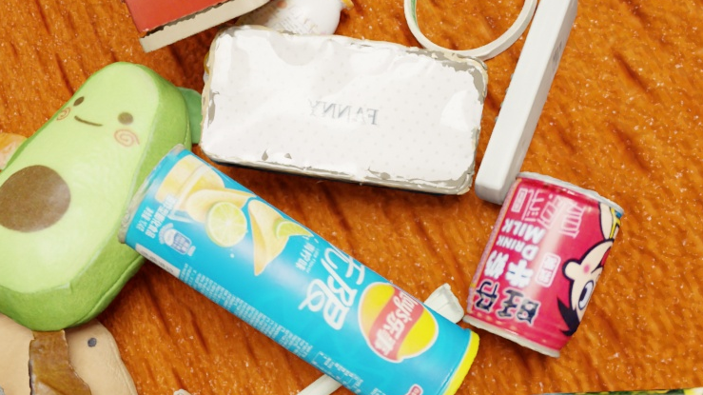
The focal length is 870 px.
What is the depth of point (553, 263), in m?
0.48
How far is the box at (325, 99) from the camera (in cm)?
53.9
